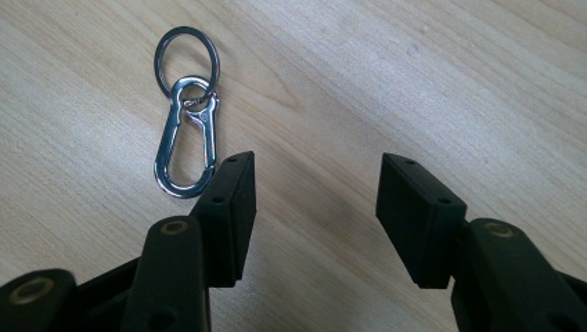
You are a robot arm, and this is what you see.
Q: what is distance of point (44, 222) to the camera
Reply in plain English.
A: In camera coordinates, point (44, 222) has a depth of 125 millimeters.
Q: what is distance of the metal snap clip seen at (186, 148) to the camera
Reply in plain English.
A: In camera coordinates, the metal snap clip seen at (186, 148) has a depth of 125 millimeters.
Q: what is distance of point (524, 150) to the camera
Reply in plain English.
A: In camera coordinates, point (524, 150) has a depth of 123 millimeters.
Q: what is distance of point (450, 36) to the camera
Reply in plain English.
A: In camera coordinates, point (450, 36) has a depth of 124 millimeters.
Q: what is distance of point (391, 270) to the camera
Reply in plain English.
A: In camera coordinates, point (391, 270) has a depth of 123 millimeters.
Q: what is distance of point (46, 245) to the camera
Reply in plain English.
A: In camera coordinates, point (46, 245) has a depth of 125 millimeters.
